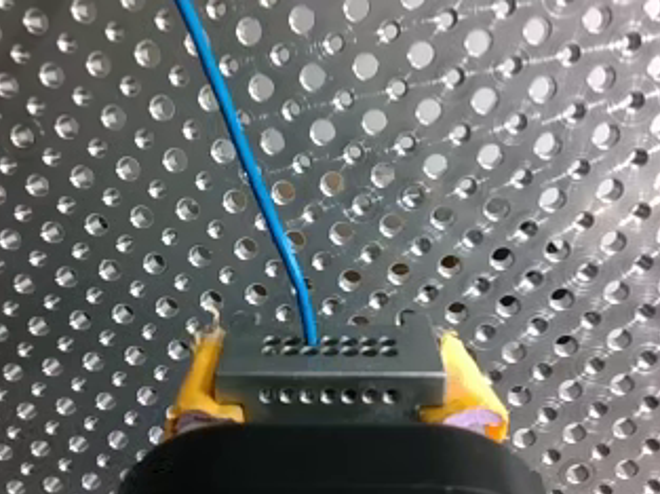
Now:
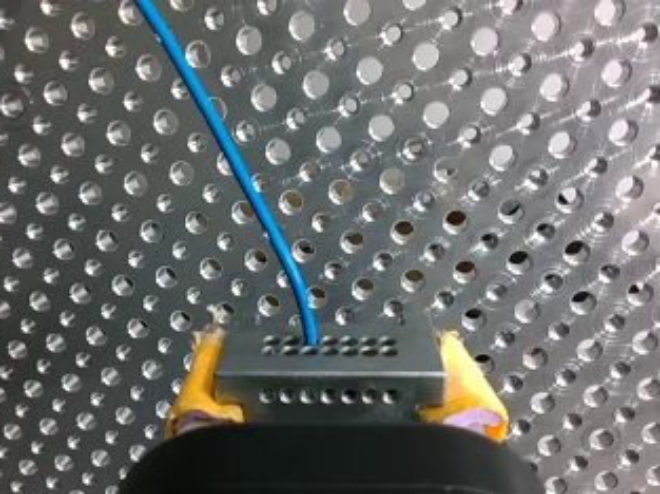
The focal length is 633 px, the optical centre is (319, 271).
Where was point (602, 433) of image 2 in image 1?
[575, 427]
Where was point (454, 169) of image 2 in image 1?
[443, 166]
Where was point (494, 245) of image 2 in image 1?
[479, 241]
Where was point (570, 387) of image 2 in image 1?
[546, 381]
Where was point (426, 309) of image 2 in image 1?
[410, 302]
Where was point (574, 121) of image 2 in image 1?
[560, 122]
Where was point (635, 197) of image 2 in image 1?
[615, 199]
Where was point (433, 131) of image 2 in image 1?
[425, 128]
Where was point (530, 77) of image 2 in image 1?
[519, 78]
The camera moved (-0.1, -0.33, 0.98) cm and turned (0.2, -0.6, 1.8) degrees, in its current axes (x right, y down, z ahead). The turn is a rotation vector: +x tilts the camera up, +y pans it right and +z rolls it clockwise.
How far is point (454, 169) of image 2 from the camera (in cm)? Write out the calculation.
Same point in image 1: (443, 166)
Lens distortion: small
Corrected for the turn = (443, 166) rotated by (-0.2, 0.6, -1.8) degrees = (446, 164)
Shift in x = 446 - 454 = -8 px, too small to triangulate
Depth ≈ 23.3 cm
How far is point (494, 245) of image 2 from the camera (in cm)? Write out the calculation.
Same point in image 1: (479, 241)
Lens distortion: small
Corrected for the turn = (479, 241) rotated by (-0.2, 0.6, -1.8) degrees = (485, 238)
Shift in x = 485 - 494 = -9 px, too small to triangulate
Depth ≈ 24.0 cm
